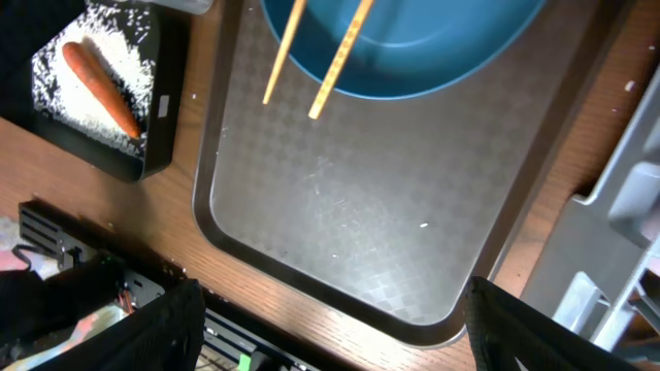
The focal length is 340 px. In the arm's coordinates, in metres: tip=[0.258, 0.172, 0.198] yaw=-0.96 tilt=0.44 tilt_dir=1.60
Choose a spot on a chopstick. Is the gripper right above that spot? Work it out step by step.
Chopstick: at (287, 31)
Where the gripper would land: (417, 181)
Gap right in the image ≈ -0.090 m
Gap up in the image ≈ 0.114 m
Image right, in the arm's axes = (cos(yaw), sin(yaw)) = (cos(-0.96), sin(-0.96)) = (0.574, -0.819)
Image up, in the arm's axes = (-sin(yaw), cos(yaw)) = (0.819, 0.574)
Move = gap right * image right + gap up * image up = -0.090 * (0.574, -0.819) + 0.114 * (0.819, 0.574) = (0.042, 0.139) m
Goal = tip + move = (0.258, 0.172) + (0.042, 0.139) = (0.300, 0.311) m
Length of the move = sqrt(0.042^2 + 0.139^2) = 0.145 m
Lined up (within 0.02 m)? 0.145 >= 0.02, so no
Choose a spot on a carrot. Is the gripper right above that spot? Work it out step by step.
Carrot: at (84, 63)
Where the gripper would land: (417, 181)
Gap right in the image ≈ -0.367 m
Gap up in the image ≈ 0.113 m
Image right, in the arm's axes = (cos(yaw), sin(yaw)) = (cos(-0.96), sin(-0.96)) = (0.574, -0.819)
Image up, in the arm's axes = (-sin(yaw), cos(yaw)) = (0.819, 0.574)
Move = gap right * image right + gap up * image up = -0.367 * (0.574, -0.819) + 0.113 * (0.819, 0.574) = (-0.118, 0.365) m
Goal = tip + move = (0.258, 0.172) + (-0.118, 0.365) = (0.140, 0.537) m
Length of the move = sqrt((-0.118)^2 + 0.365^2) = 0.384 m
Lined up (within 0.02 m)? 0.384 >= 0.02, so no
